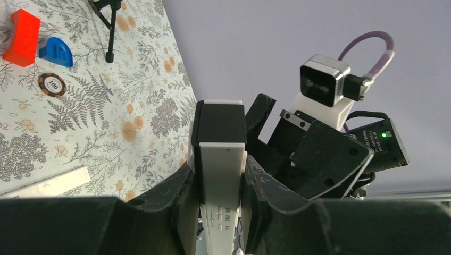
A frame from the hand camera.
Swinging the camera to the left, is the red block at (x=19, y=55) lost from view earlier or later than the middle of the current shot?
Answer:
Later
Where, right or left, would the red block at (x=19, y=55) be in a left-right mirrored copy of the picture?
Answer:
Right
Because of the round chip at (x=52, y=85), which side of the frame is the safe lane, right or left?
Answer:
Right
